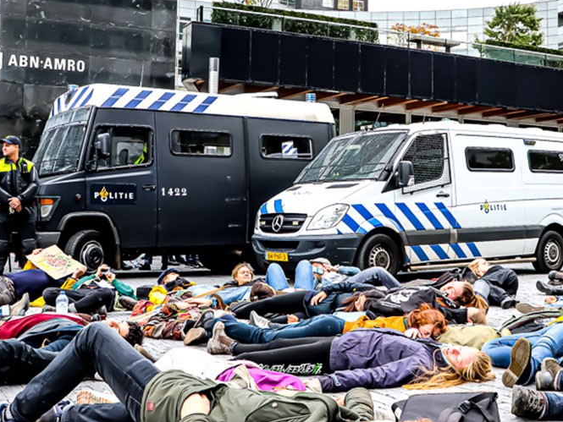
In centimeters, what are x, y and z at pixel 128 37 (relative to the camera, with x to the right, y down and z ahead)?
(-363, -414, 1961)

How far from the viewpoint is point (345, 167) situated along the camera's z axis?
12.2m

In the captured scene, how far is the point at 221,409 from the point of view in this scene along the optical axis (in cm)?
348

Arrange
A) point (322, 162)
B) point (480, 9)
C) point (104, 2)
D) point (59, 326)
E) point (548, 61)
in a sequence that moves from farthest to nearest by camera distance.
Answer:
point (480, 9) → point (548, 61) → point (104, 2) → point (322, 162) → point (59, 326)

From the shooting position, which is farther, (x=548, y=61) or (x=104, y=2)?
(x=548, y=61)

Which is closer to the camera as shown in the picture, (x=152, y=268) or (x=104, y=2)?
(x=152, y=268)

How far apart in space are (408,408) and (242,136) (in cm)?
1055

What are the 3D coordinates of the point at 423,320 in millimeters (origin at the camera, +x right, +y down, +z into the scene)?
(1171, 907, 6600)

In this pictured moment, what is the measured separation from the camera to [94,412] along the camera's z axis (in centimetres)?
447

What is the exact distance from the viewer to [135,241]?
42.5ft

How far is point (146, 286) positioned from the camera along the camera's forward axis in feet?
36.5

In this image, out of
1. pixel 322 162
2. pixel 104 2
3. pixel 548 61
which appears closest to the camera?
pixel 322 162

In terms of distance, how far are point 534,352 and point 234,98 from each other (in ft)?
31.3

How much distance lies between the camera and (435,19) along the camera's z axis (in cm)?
7634

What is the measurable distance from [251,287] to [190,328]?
1.54 meters

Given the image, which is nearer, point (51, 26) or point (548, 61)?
point (51, 26)

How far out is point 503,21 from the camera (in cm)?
5111

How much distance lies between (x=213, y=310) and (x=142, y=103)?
6338mm

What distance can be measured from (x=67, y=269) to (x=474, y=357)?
5.51 meters

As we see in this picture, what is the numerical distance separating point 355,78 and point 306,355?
17.5 m

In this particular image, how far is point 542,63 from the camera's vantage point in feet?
83.0

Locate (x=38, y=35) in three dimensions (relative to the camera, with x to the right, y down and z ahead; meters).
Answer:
(-5.46, -3.97, 18.84)

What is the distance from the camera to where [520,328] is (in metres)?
6.78
